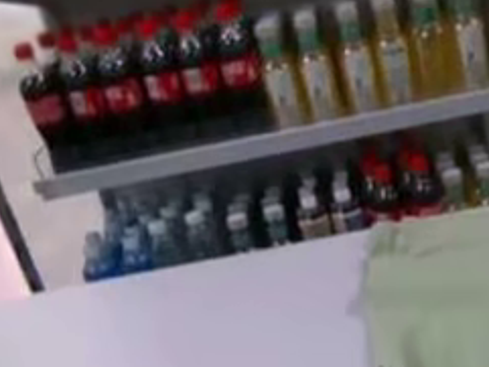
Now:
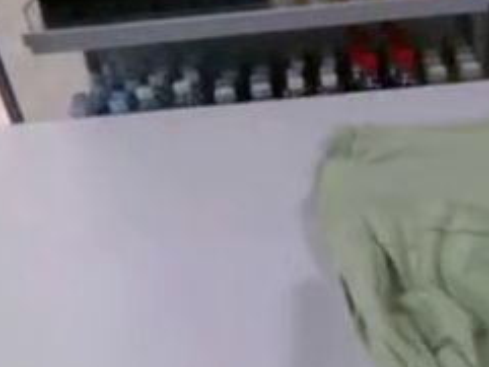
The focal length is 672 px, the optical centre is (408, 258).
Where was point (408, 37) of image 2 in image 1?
[419, 143]
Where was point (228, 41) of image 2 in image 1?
[238, 167]
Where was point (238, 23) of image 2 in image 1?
[246, 149]
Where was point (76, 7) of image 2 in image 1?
[85, 150]
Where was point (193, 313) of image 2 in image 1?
out of view
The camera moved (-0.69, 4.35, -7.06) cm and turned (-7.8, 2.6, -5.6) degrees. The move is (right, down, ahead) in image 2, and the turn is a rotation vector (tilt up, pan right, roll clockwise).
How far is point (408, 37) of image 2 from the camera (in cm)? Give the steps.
Same point in image 1: (419, 143)
Lens distortion: small
Corrected for the turn = (419, 143) rotated by (7.8, -2.6, 5.6) degrees = (404, 46)
Disparity in y = 46 - 37 = 9 px, too small to triangulate
Estimated depth ≈ 149.9 cm
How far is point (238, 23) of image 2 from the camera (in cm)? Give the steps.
Same point in image 1: (246, 149)
Lens distortion: small
Corrected for the turn = (246, 149) rotated by (7.8, -2.6, 5.6) degrees = (224, 33)
Disparity in x = 224 - 238 = -14 px
Pixels from centre = 224 - 408 = -184 px
Depth = (focal length · move right - pixels from centre · move ahead) / disparity = (672 · (-0.69) - (-184) · (-7.06)) / (-14) = (-463.68 - 1299.04) / (-14) = -1762.72 / (-14) = 125.9 cm
